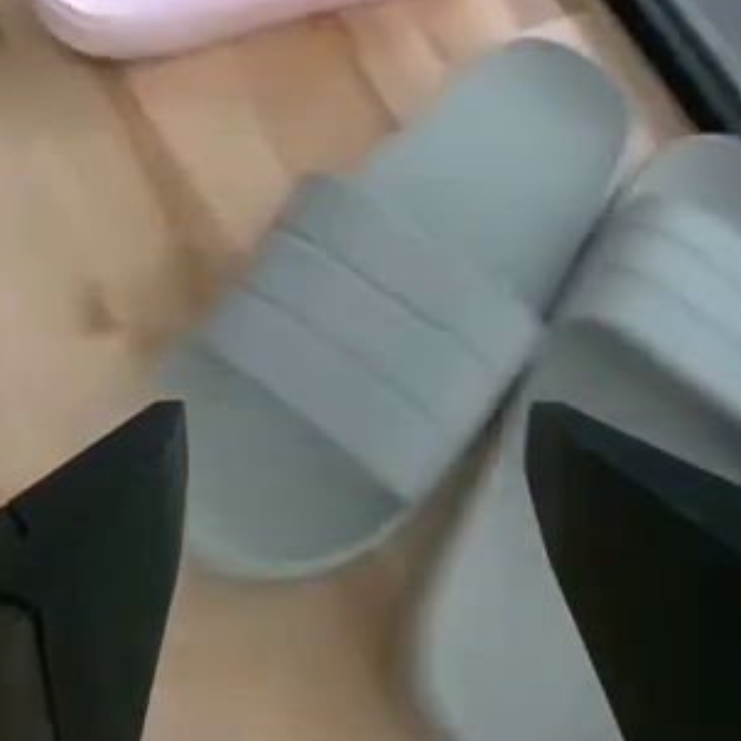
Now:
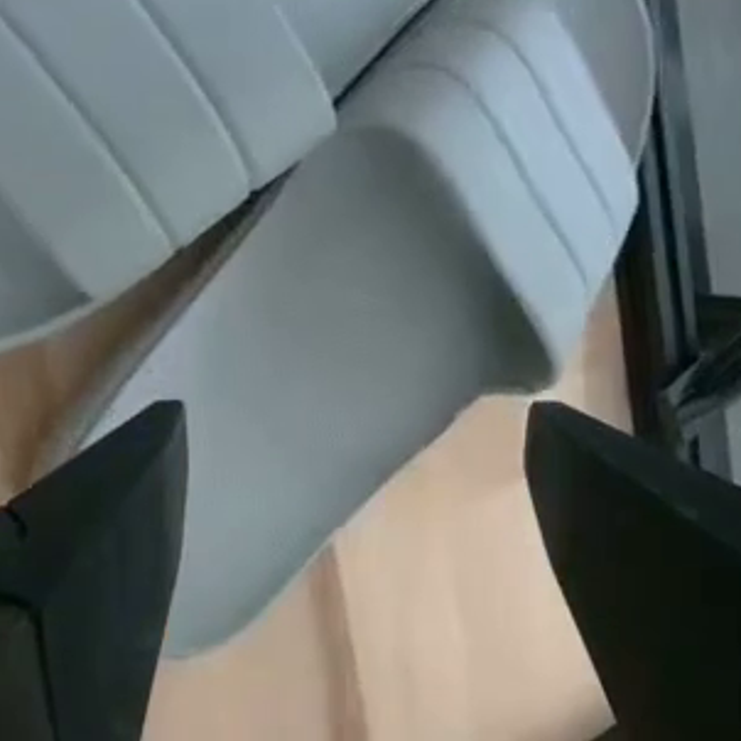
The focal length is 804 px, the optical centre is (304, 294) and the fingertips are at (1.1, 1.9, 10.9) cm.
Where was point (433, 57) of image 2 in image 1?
[604, 261]
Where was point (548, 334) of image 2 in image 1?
out of view
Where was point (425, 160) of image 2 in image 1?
[624, 334]
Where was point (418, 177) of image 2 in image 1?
[624, 349]
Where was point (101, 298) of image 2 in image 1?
[415, 500]
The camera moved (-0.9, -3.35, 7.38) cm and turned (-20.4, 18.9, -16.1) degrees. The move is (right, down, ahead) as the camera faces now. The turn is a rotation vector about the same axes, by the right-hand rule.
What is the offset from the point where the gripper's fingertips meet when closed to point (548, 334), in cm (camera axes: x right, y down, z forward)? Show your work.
In image 1: out of view, so can't triangulate
Estimated depth ≈ 22.8 cm
Right of the camera = (x - centre x) * depth / focal length = (548 - 304) * 22.8 / 804 = 6.9 cm
Down from the camera = (y - centre y) * depth / focal length = (334 - 294) * 22.8 / 804 = 1.1 cm
From the fingertips = (right, down, depth) - fingertips = (6.9, 1.1, 22.8) - (1.1, 1.9, 10.9) = (5.8, -0.8, 11.9) cm
If I closed now, would that point be between the fingertips? no
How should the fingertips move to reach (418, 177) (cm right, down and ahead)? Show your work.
In image 1: (624, 349)
Lens distortion: small
Without the rotation = (624, 349) rotated by (20.4, -18.9, 16.1) degrees = (362, 112)
Shift in y = 112 - 177 = -65 px
Pixels from centre = 112 - 294 = -182 px
Depth = (focal length * move down - pixels from centre * move ahead) / shift = (804 * (-3.35) - (-182) * 7.38) / (-65) = (-2693.4 - (-1343.16)) / (-65) = -1350.24 / (-65) = 20.8 cm
Right of the camera = (x - centre x) * depth / focal length = (418 - 304) * 20.8 / 804 = 2.9 cm
Down from the camera = (y - centre y) * depth / focal length = (177 - 294) * 20.8 / 804 = -3.0 cm
From the fingertips = (right, down, depth) - fingertips = (2.9, -3.0, 20.8) - (1.1, 1.9, 10.9) = (1.8, -4.9, 9.9) cm
If I closed now, would that point be between the fingertips? no
